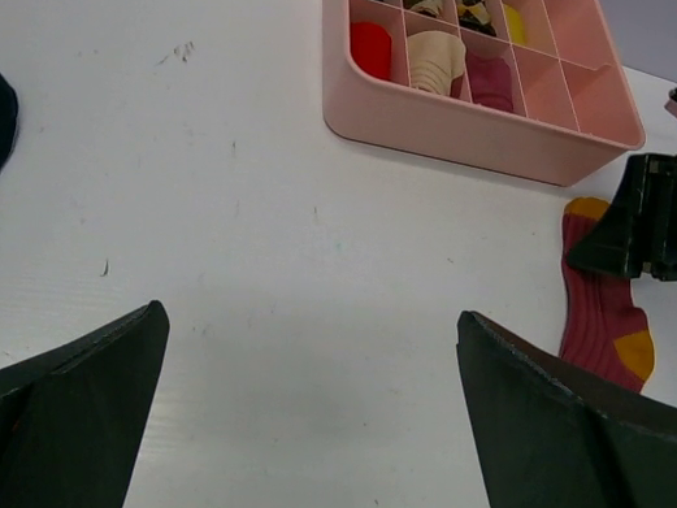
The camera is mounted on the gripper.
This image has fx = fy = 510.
The surface at (176, 433) or the surface at (608, 318): which one is nearer the camera?
surface at (176, 433)

18 centimetres: is the surface at (208, 203) farther than that from the camera?
yep

what is distance of the surface at (116, 309) to the camera
[centimetres] Digits only.
33.5

